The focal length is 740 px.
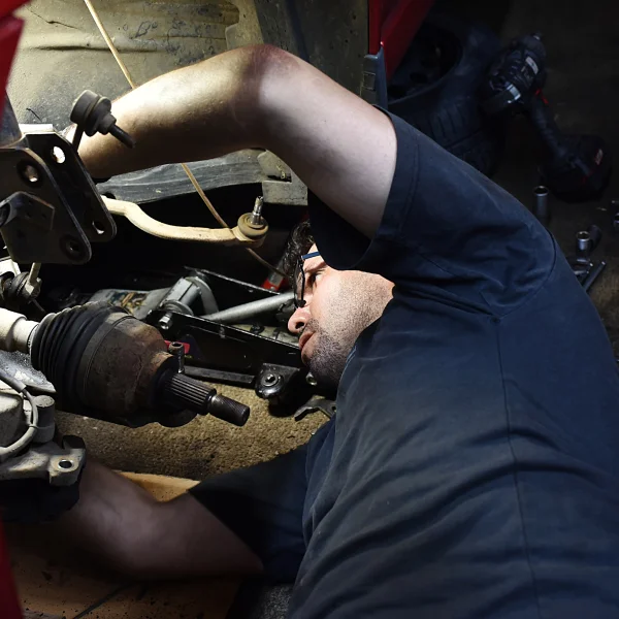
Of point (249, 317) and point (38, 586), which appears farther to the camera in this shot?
point (249, 317)

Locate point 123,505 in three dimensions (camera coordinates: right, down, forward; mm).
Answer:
(-338, 355, 1351)

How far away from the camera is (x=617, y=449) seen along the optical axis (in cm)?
92

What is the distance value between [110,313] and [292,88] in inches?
14.2

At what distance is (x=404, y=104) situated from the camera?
2.21 metres

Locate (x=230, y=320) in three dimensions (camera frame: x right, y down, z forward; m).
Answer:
(-0.20, 0.03, 1.84)

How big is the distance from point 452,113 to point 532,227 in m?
1.38

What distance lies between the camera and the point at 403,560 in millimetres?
872

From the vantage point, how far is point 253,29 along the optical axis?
5.61 feet

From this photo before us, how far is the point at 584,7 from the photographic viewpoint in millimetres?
3133

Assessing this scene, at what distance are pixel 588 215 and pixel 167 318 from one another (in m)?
1.42

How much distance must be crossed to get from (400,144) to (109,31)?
4.33 feet

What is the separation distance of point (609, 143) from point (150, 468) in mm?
1934

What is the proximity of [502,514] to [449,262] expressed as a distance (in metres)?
0.30

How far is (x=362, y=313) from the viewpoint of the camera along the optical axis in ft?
3.95

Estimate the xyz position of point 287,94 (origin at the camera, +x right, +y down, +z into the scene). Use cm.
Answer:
(-3, -25, 88)

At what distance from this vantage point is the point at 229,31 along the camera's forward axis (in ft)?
5.79

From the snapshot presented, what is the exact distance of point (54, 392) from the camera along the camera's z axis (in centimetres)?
100

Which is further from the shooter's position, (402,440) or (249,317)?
(249,317)

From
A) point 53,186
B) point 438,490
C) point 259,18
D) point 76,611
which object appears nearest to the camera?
point 53,186

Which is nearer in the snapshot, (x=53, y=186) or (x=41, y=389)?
(x=53, y=186)

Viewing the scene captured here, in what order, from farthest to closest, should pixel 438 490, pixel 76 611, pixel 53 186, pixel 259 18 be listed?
1. pixel 259 18
2. pixel 76 611
3. pixel 438 490
4. pixel 53 186

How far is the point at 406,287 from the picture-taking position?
0.97 m
